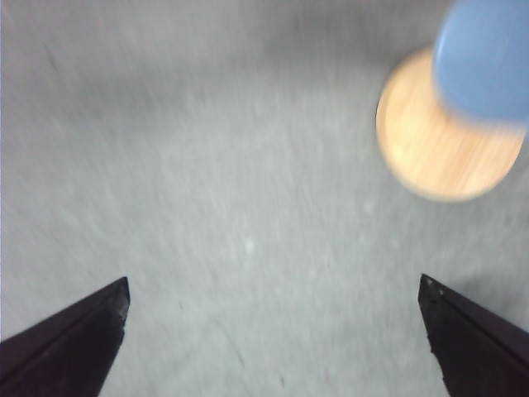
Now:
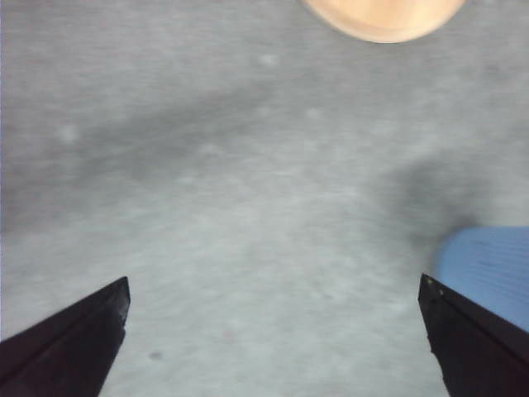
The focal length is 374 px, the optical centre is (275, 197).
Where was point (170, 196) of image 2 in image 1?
[302, 287]
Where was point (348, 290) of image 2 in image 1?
[410, 364]
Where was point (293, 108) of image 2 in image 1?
[383, 238]
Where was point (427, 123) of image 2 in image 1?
[478, 254]
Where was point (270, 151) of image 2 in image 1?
[366, 264]
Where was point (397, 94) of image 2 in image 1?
[457, 233]
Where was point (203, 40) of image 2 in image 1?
[332, 194]
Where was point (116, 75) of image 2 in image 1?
[280, 213]
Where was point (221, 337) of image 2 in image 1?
[322, 381]
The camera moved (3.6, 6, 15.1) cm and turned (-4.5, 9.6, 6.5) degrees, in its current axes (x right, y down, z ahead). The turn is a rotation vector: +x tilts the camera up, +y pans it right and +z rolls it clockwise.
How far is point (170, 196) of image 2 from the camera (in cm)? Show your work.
Same point in image 1: (302, 287)
Lens distortion: small
Without the rotation = (302, 287) rotated by (4.5, -9.6, -6.5) degrees = (248, 256)
Parallax in x = 248 - 170 = 78 px
Pixels from centre = 248 - 275 = -27 px
Depth = (focal length × move right - pixels from centre × move ahead) / parallax = (374 × 3.6 - (-27) × 15.1) / 78 = (1346.4 - (-407.7)) / 78 = 1754.1 / 78 = 22.5 cm
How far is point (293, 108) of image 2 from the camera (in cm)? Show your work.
Same point in image 1: (383, 238)
Lens distortion: small
Without the rotation = (383, 238) rotated by (4.5, -9.6, -6.5) degrees = (320, 199)
Parallax in y = 199 - 108 = 91 px
Pixels from centre = 199 - 197 = 2 px
Depth = (focal length × move down - pixels from centre × move ahead) / parallax = (374 × 6 - 2 × 15.1) / 91 = (2244 - 30.2) / 91 = 2213.8 / 91 = 24.3 cm
